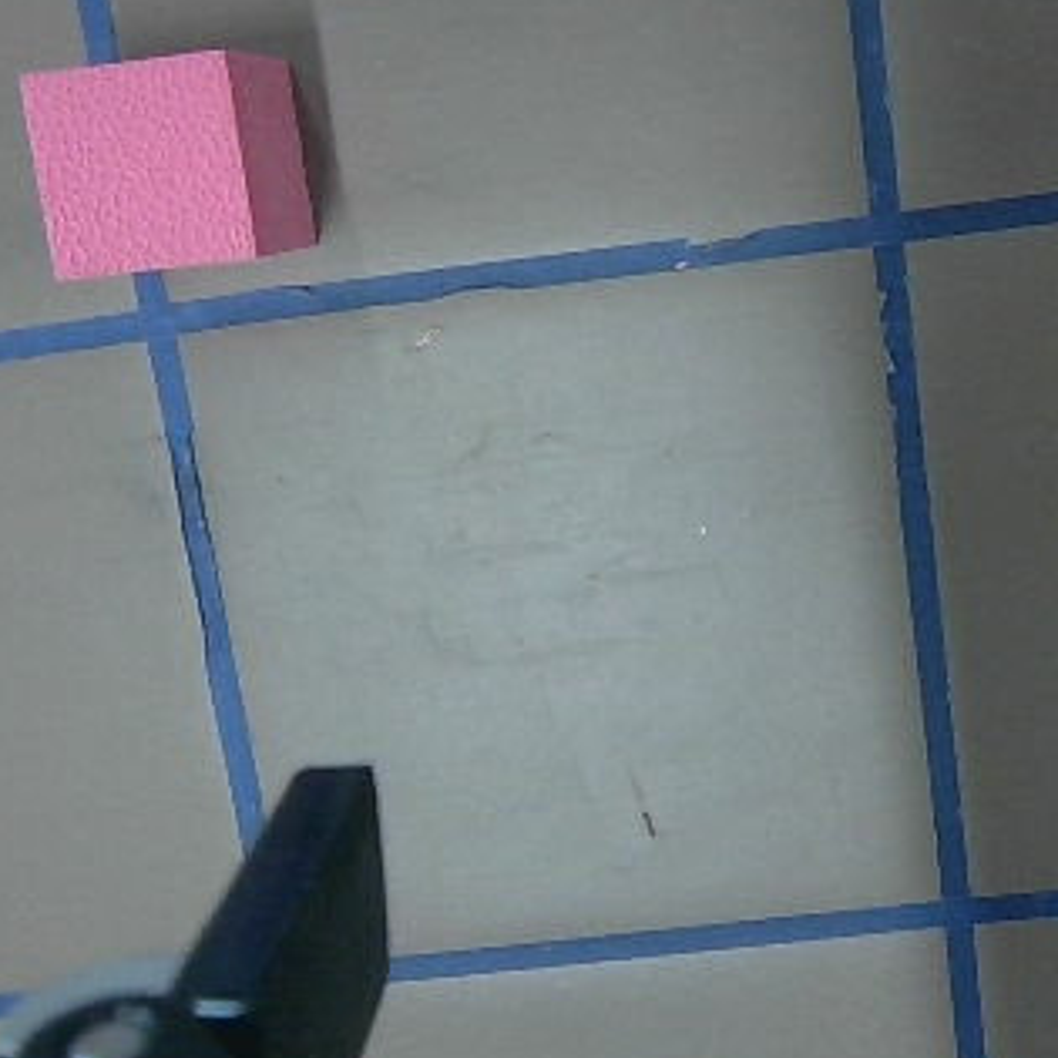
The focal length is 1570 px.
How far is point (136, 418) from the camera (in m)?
0.522
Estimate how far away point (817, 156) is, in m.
0.498
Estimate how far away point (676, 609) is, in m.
0.528
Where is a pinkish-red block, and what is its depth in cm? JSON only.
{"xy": [162, 156], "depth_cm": 44.4}
